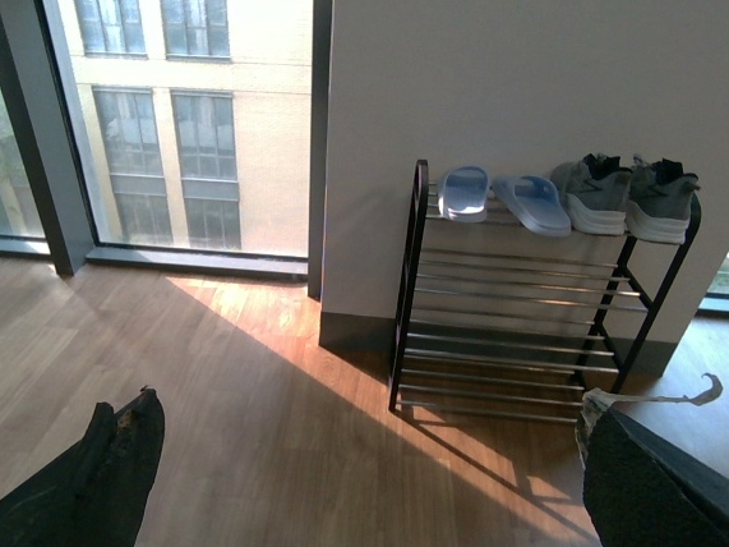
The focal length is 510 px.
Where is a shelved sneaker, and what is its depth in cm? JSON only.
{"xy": [591, 184], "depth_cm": 88.0}
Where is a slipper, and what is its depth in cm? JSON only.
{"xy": [531, 197], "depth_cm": 93.0}
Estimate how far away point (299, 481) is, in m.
0.97
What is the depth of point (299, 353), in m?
1.30
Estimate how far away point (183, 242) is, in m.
1.69
